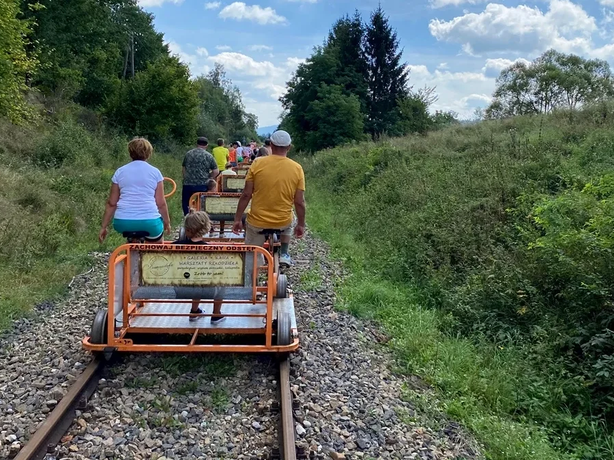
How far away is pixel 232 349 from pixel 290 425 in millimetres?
1160

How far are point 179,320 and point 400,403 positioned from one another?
2410mm

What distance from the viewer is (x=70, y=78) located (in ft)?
93.7

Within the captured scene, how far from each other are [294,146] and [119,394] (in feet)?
137

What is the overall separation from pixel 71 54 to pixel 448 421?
105 feet

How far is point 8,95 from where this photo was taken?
13.4 m

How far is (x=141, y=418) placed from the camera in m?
4.34

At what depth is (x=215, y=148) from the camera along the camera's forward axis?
48.2 ft

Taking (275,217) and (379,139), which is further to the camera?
(379,139)

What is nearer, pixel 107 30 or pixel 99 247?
pixel 99 247

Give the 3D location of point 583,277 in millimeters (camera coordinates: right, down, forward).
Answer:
(3044, 518, 6004)

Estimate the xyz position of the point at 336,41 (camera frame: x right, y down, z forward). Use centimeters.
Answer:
(251, -1593, 4616)

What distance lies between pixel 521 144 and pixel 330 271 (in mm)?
6262

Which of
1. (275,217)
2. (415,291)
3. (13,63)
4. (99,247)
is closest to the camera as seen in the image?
(275,217)

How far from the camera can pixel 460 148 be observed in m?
16.7

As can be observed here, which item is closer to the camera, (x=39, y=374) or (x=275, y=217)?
(x=39, y=374)

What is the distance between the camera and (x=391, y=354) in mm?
6224

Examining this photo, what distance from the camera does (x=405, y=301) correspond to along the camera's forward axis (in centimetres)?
799

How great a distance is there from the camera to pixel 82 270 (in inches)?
360

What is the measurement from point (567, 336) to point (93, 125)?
95.9 ft

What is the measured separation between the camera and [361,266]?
1014 centimetres

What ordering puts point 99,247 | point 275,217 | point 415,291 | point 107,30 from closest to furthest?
point 275,217 → point 415,291 → point 99,247 → point 107,30

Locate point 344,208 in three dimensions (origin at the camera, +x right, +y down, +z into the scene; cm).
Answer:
(119, -66, 1708)
